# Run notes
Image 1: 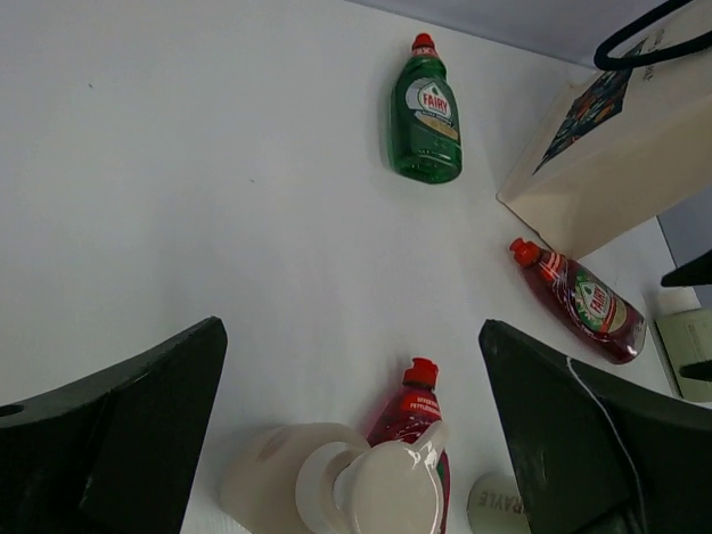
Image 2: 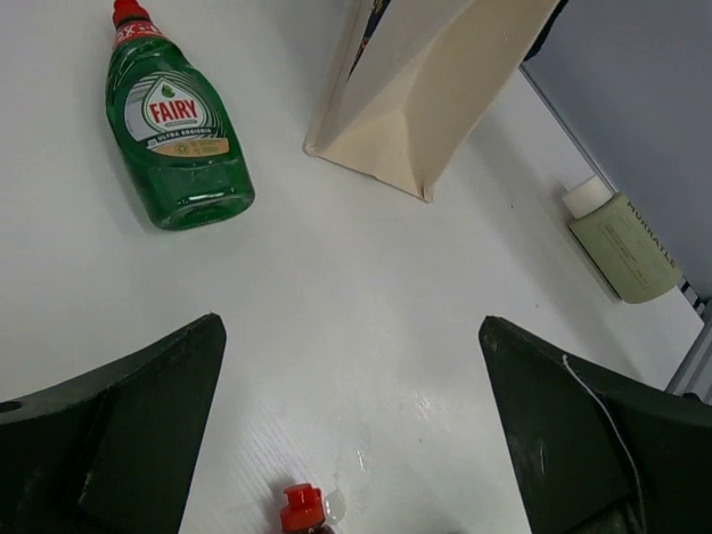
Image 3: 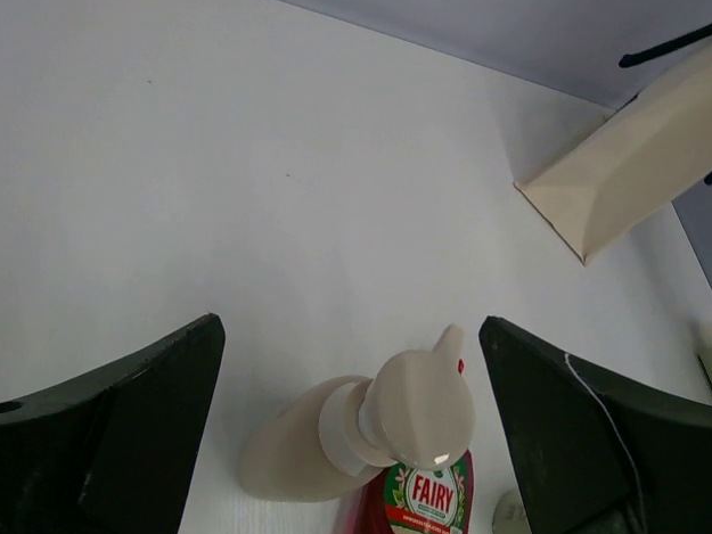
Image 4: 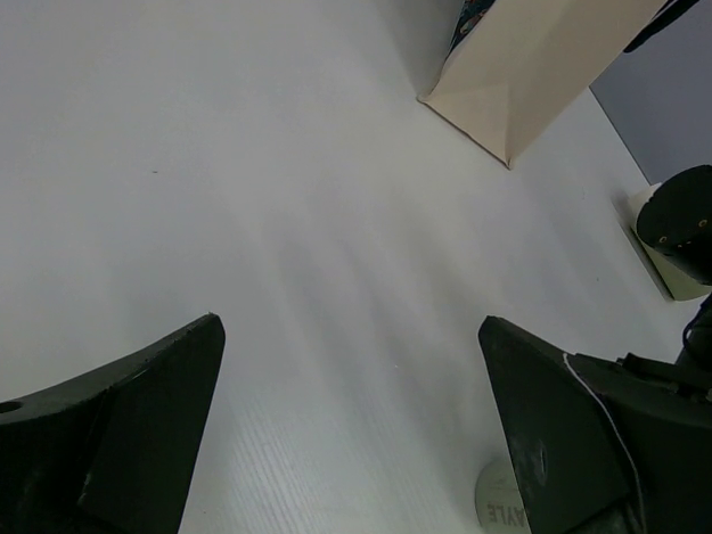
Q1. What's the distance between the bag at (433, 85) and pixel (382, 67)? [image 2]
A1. 4.5 cm

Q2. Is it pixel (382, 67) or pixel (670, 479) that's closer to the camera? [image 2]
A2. Pixel (670, 479)

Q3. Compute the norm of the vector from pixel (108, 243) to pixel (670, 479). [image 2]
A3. 37.1 cm

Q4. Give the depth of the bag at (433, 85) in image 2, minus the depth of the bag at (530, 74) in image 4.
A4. -11.2 cm

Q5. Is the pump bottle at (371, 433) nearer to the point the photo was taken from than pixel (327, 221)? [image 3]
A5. Yep

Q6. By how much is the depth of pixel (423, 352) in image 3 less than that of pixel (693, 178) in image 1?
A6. 27.1 cm

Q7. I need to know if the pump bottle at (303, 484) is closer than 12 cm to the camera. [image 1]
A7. Nope

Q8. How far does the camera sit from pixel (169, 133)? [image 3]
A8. 42.3 cm

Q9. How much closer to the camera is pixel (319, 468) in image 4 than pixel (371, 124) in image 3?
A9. 20.6 cm

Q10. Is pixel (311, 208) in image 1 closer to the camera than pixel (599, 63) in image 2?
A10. Yep

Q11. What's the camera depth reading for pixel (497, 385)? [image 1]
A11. 13.3 cm

